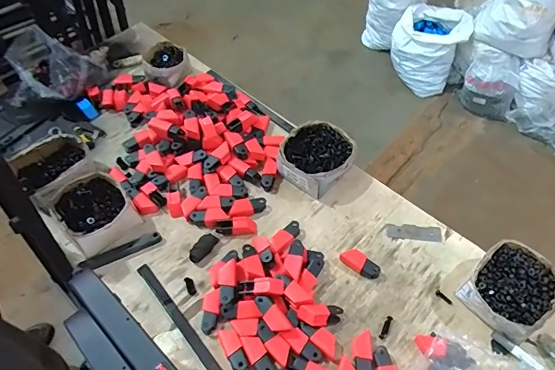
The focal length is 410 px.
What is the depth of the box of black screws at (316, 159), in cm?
96.6
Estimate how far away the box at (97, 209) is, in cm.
89.2
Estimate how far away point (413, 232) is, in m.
0.911
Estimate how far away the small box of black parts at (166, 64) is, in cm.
117.6
